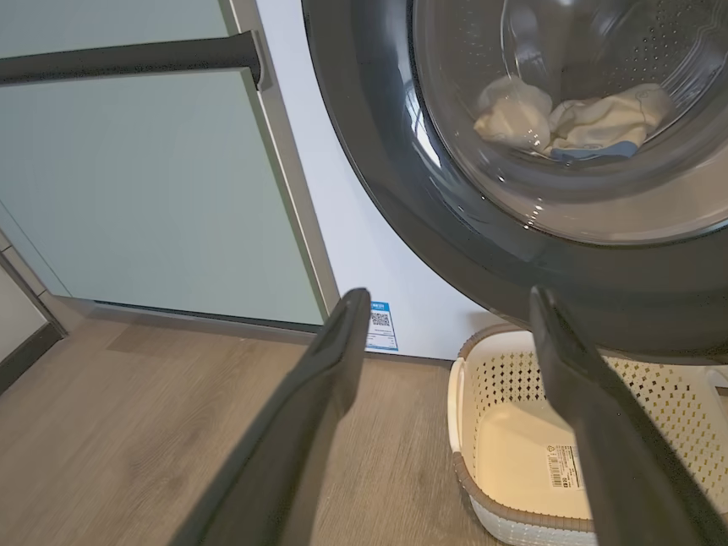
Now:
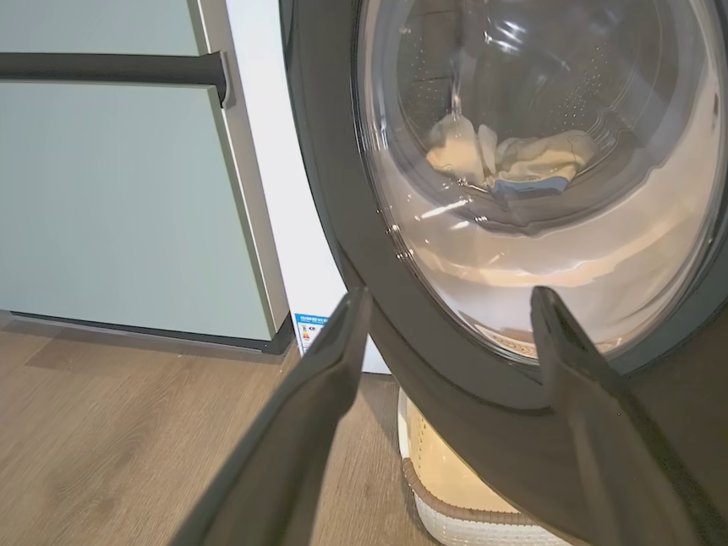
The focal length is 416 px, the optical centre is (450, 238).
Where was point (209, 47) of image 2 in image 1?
[239, 27]
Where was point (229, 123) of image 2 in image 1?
[266, 106]
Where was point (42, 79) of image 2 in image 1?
[89, 75]
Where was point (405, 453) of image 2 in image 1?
[454, 445]
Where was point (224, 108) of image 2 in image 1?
[260, 90]
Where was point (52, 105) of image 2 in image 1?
[101, 100]
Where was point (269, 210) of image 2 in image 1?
[311, 194]
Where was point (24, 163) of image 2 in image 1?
[84, 159]
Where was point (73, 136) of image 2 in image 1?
[122, 130]
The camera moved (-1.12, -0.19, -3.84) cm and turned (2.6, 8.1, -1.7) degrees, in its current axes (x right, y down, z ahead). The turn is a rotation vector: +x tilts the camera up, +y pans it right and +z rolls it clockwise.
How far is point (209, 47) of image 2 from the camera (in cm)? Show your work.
Same point in image 1: (239, 27)
Lens distortion: small
Without the rotation = (239, 27) rotated by (-2.6, -8.1, 1.7) degrees = (172, 26)
Shift in x = 172 - 209 = -37 px
Pixels from centre = 172 - 450 = -278 px
Depth = (focal length · move right - pixels from centre · move ahead) / shift = (416 · (-1.12) - (-278) · (-3.84)) / (-37) = (-465.92 - 1067.52) / (-37) = -1533.44 / (-37) = 41.4 cm
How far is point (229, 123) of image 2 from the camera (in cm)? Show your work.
Same point in image 1: (266, 106)
Lens distortion: small
Without the rotation = (266, 106) rotated by (-2.6, -8.1, 1.7) degrees = (198, 111)
Shift in x = 198 - 229 = -31 px
Pixels from centre = 198 - 450 = -252 px
Depth = (focal length · move right - pixels from centre · move ahead) / shift = (416 · (-1.12) - (-252) · (-3.84)) / (-31) = (-465.92 - 967.68) / (-31) = -1433.6 / (-31) = 46.2 cm
